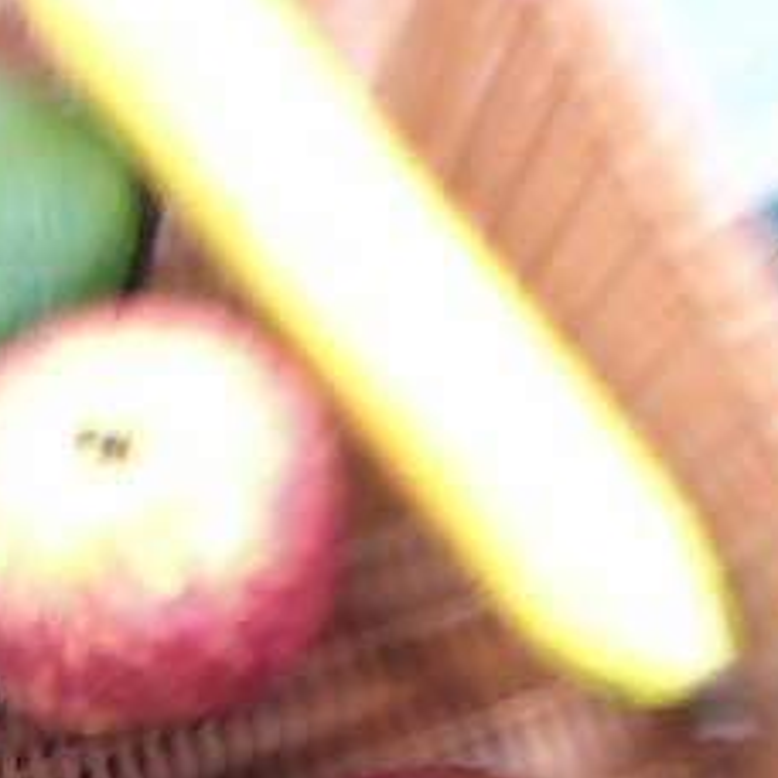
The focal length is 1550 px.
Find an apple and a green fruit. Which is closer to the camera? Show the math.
Apple: at (138, 472), depth ≈ 24.6 cm
Green fruit: at (1, 209), depth ≈ 28.9 cm
Depths: 24.6 < 28.9
Answer: apple
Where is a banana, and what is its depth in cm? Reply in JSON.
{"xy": [151, 5], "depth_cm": 28.2}
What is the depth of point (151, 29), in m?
0.28
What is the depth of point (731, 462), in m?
0.28
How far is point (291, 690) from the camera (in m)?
0.30
